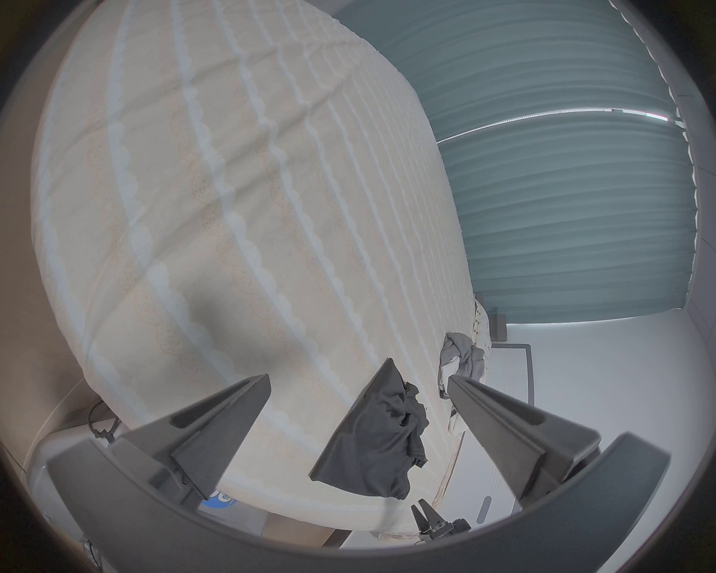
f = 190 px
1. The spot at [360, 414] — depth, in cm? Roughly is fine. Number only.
24
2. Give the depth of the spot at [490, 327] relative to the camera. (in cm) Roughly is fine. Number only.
153
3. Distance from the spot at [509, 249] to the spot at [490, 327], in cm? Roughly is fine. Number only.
72
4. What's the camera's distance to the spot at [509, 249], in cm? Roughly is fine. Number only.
128
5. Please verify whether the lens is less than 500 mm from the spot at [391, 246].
Yes.
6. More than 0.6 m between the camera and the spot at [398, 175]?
No.
